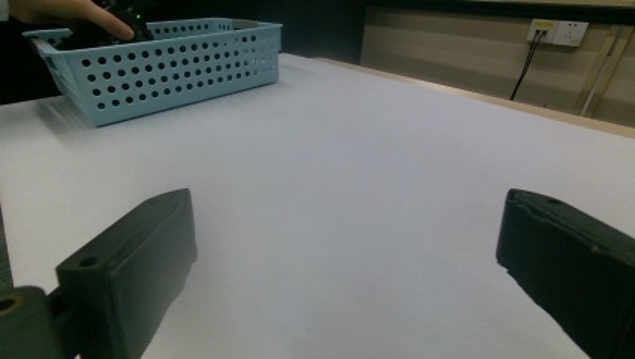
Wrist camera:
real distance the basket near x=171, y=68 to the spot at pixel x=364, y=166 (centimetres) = 27.0
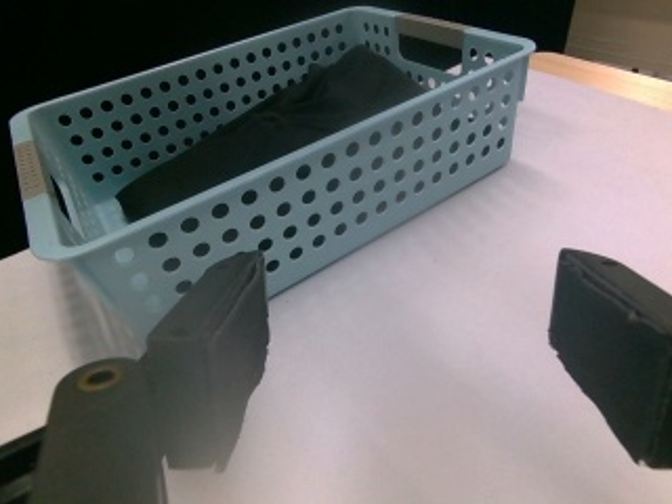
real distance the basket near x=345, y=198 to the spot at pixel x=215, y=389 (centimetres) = 19.3
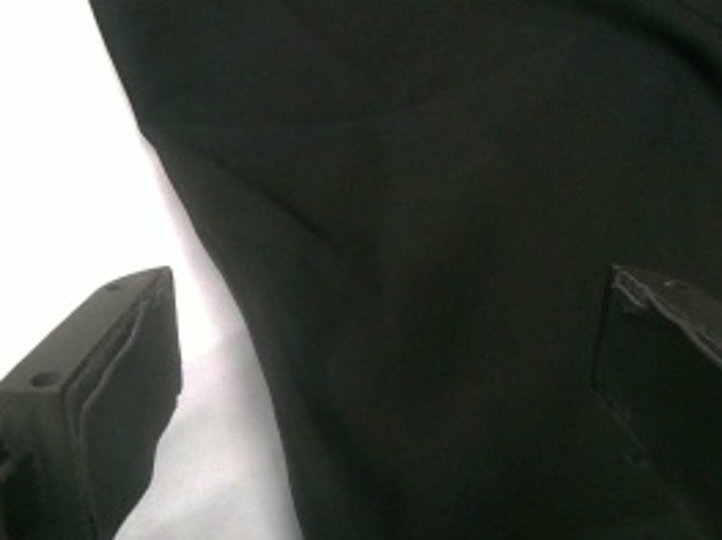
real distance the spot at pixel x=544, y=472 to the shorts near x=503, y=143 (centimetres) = 8.2
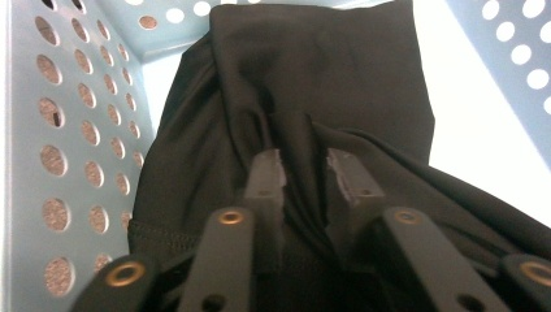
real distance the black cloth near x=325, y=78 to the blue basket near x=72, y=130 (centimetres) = 10.8
